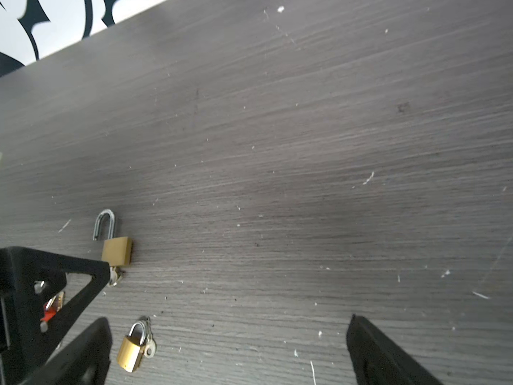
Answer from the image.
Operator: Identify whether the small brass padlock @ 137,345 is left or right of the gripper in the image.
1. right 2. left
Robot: 2
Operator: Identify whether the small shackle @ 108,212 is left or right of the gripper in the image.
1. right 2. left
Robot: 2
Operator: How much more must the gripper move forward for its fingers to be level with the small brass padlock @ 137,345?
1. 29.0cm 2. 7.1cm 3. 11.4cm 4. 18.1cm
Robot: 2
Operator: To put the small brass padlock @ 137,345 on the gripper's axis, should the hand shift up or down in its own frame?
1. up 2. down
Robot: 2
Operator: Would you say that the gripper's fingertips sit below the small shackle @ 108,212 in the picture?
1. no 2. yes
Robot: 2
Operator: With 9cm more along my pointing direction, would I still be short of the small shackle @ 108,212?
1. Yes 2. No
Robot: 1
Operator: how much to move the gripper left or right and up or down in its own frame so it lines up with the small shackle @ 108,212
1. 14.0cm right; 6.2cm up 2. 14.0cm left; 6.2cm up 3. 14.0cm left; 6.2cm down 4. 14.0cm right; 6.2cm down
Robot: 3
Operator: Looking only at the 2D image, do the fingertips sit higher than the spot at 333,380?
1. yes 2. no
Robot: 1
